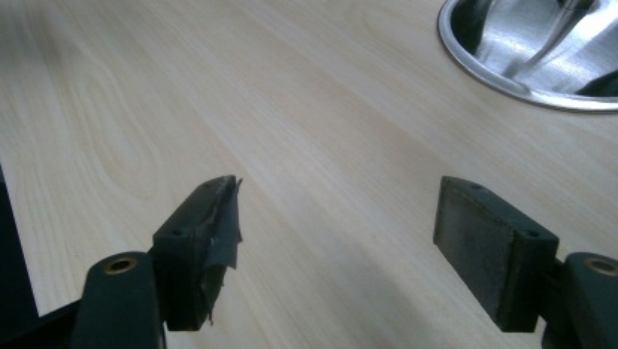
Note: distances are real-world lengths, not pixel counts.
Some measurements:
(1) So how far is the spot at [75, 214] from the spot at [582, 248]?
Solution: 237 mm
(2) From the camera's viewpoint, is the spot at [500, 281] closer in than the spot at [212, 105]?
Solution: yes
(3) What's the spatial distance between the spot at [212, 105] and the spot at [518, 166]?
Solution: 171 mm
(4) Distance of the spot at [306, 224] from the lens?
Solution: 151 mm
